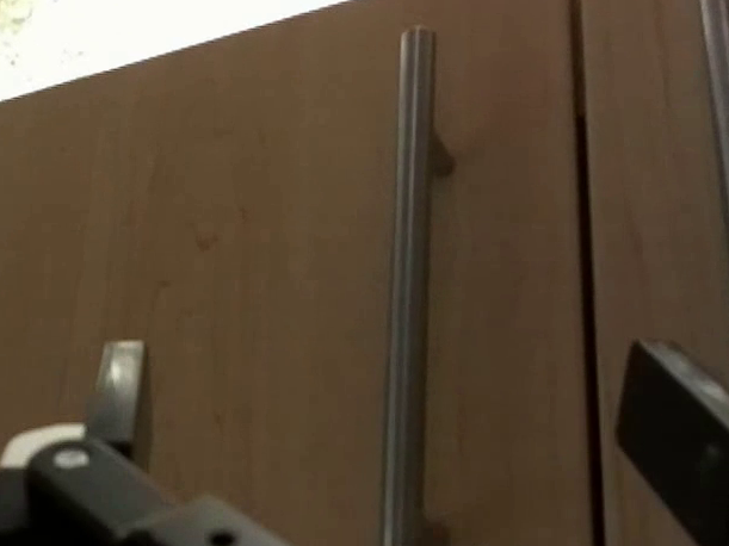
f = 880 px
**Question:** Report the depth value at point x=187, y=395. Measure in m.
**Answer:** 0.326

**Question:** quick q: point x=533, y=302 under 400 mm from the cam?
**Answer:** Yes

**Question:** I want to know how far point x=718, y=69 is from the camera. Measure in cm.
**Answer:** 26.5

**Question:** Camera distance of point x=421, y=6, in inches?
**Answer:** 13.9

